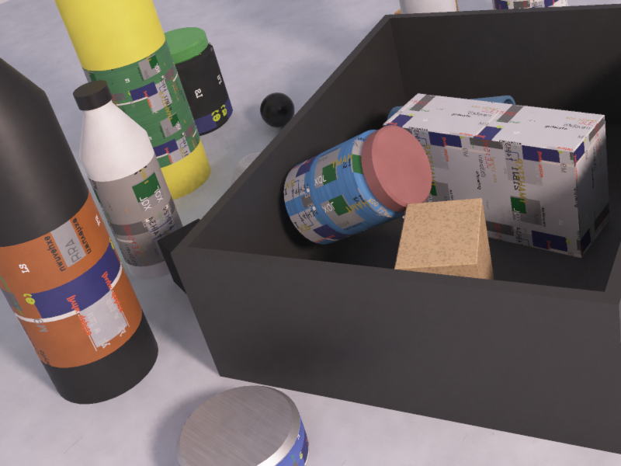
- Please verify whether the lens is less than 100 centimetres from the bottle located at column 126, row 180.
1) Yes
2) No
- 1)
- Depth check: is the box located at column 517, row 167 in front of the ball located at column 277, row 109 from the camera's point of view?
1) Yes
2) No
- 1)
- Quick one: depth of the spot at pixel column 174, row 223?
1) 120.8 centimetres
2) 52.0 centimetres
3) 34.1 centimetres
4) 79.3 centimetres
- 4)
- How much is the distance from the bottle located at column 126, row 180 to the spot at pixel column 272, row 209?
1) 3.4 centimetres
2) 5.5 centimetres
3) 13.8 centimetres
4) 8.7 centimetres
- 3)
- quick q: the spot at pixel column 93, row 176 farther from cam than the jar located at column 358, row 185?
1) No
2) Yes
- 2)
- How far is the spot at pixel column 420, row 191 from where the picture was taken?
1) 220.2 centimetres
2) 119.9 centimetres
3) 65.3 centimetres
4) 35.6 centimetres
- 3)
- Checking: how far is the spot at pixel column 431, row 460 from my camera right now?
1) 55.6 centimetres
2) 29.3 centimetres
- 1)
- The spot at pixel column 367, row 64 farther than the spot at pixel column 595, row 223 by?
1) 14.4 centimetres
2) 33.1 centimetres
3) 21.9 centimetres
- 1)
